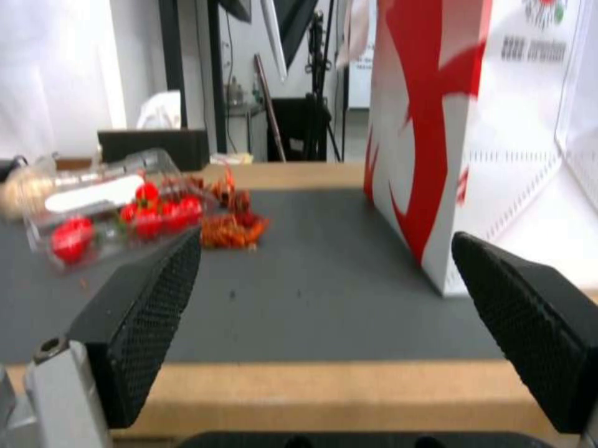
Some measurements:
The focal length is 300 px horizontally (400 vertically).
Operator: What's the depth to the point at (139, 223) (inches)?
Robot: Roughly 14.5 inches
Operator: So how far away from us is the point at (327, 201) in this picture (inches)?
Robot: Roughly 20.6 inches
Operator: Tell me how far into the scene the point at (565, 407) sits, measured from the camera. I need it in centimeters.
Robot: Roughly 7.3 centimeters
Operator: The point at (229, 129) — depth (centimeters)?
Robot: Roughly 177.8 centimeters
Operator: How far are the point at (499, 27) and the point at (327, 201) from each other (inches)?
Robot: Roughly 12.8 inches
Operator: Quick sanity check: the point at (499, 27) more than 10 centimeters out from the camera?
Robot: Yes
